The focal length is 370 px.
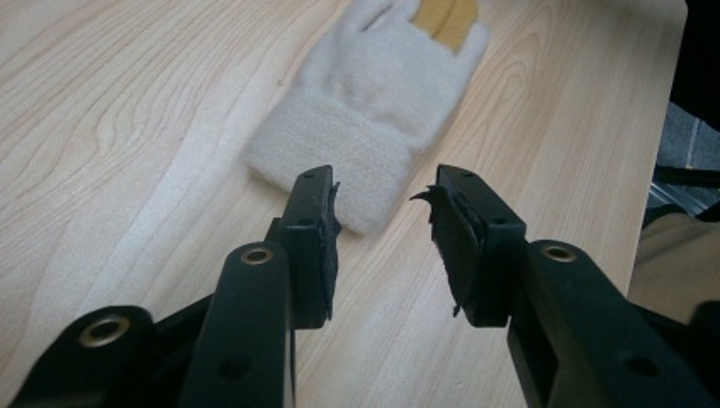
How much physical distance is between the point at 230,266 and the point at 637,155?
295mm

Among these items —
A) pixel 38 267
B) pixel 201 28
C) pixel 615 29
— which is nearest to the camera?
pixel 38 267

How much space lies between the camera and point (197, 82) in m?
0.196

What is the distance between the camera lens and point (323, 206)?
0.089 metres

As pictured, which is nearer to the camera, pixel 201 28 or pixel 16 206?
pixel 16 206

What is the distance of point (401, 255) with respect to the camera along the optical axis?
18.8 cm

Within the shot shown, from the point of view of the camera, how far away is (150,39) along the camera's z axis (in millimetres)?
199

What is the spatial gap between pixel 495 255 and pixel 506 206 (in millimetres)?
13

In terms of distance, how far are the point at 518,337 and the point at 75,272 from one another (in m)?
0.168

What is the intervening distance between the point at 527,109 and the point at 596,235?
0.092m

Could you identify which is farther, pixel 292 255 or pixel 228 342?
pixel 292 255

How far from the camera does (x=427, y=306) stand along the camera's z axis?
18.1 cm

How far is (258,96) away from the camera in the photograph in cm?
20.2

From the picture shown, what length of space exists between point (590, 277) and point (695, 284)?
9.03 inches

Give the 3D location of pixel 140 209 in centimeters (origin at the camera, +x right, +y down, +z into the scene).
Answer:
(-9.9, 0.3, 16.5)

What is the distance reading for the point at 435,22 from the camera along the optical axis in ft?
0.777

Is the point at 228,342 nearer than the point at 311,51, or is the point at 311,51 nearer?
the point at 228,342

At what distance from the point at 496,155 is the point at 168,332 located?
0.207 meters

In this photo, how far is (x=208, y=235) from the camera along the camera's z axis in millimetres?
169

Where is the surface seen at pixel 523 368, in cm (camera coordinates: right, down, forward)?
(3.2, 3.2, 7.2)

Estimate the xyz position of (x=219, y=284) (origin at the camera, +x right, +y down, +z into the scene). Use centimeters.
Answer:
(-2.5, 1.5, 6.7)

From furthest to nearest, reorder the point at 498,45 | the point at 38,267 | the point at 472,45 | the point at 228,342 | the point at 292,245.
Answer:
the point at 498,45
the point at 472,45
the point at 38,267
the point at 292,245
the point at 228,342

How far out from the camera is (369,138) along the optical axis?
0.600ft
